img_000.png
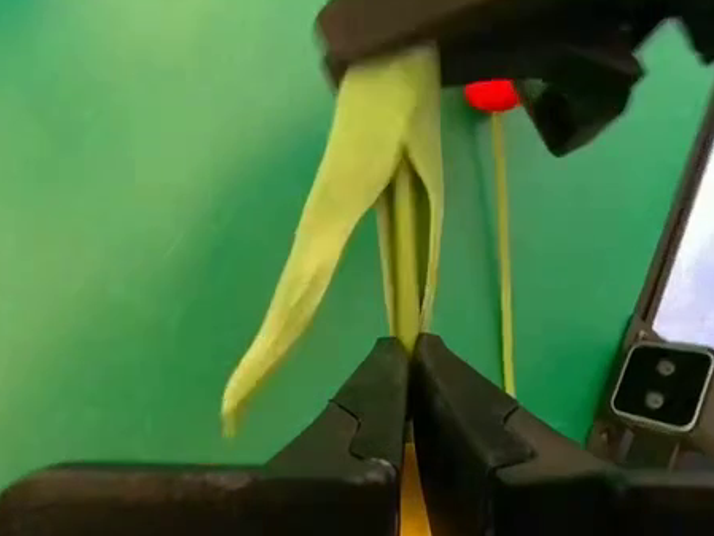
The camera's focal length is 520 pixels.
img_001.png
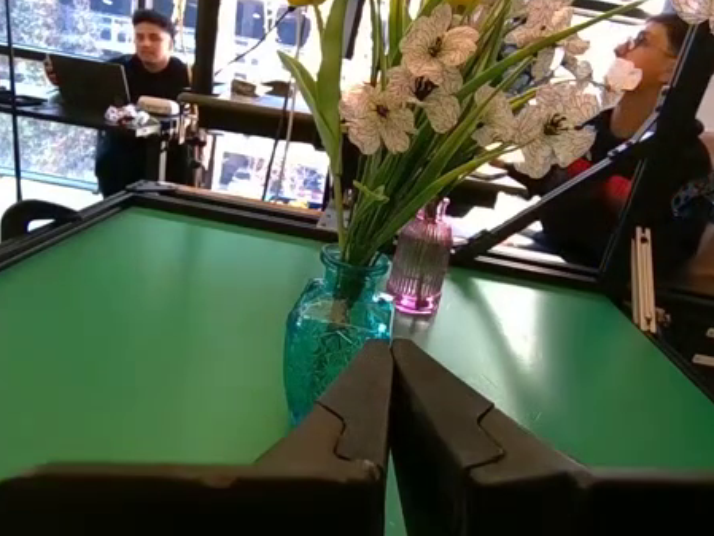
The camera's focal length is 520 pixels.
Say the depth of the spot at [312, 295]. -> around 13.9 inches
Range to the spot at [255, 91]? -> around 59.0 inches
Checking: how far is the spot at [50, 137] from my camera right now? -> around 116.2 inches
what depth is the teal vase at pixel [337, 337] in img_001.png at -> around 13.4 inches
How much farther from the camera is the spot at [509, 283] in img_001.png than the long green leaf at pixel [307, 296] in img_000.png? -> 26.5 inches
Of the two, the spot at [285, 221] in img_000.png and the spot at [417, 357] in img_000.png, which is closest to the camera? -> the spot at [417, 357] in img_000.png
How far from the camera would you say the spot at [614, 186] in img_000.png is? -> around 12.5 inches
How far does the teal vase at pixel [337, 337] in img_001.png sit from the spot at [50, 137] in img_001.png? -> around 128.7 inches
